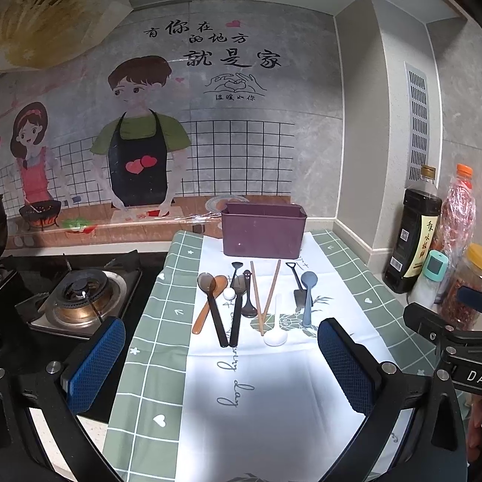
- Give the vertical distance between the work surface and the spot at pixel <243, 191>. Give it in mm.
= 126
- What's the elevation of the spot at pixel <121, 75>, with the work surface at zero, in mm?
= 464
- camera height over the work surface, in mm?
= 261
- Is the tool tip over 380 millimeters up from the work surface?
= No
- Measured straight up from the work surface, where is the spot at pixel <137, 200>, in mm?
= 113
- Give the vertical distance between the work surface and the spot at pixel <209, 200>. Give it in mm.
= 102
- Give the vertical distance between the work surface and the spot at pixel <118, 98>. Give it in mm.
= 397
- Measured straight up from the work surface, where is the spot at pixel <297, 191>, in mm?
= 129
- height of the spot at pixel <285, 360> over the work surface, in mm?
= 0
